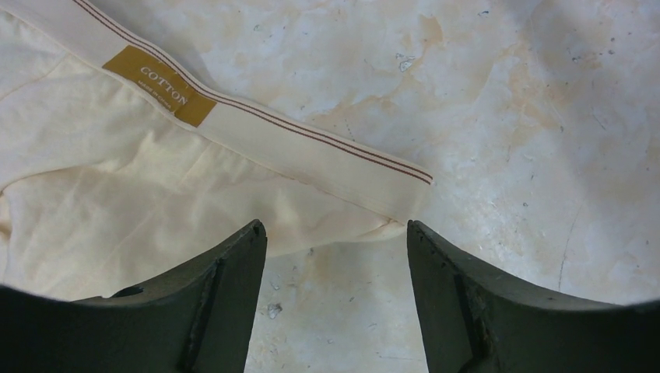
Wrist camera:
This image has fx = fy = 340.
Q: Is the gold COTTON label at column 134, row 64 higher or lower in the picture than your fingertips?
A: Higher
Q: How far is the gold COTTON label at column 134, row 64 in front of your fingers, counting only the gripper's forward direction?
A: ~8 cm
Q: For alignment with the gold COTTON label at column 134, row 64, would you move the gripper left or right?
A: Left
